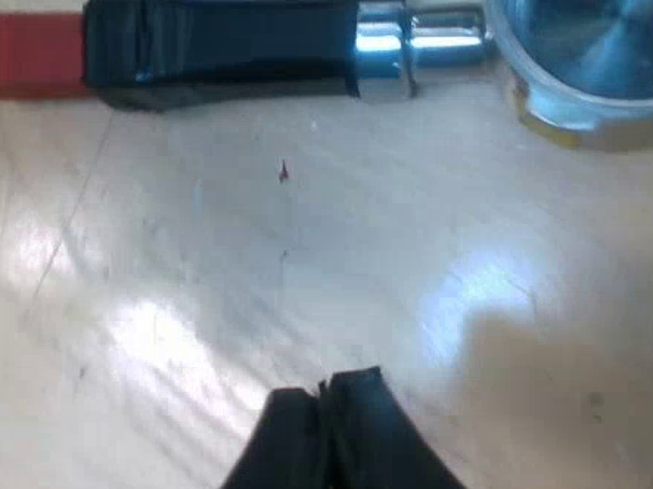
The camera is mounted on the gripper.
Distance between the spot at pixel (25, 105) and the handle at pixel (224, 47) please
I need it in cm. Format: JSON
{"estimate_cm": 7.5}
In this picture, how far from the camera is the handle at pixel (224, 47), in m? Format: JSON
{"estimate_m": 0.217}
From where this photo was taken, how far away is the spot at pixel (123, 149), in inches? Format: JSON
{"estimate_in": 9.8}
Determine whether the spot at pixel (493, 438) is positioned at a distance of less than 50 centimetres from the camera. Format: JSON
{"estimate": true}
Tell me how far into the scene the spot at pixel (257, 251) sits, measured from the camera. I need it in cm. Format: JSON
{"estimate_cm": 24.0}
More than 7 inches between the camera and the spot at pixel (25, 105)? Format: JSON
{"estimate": true}
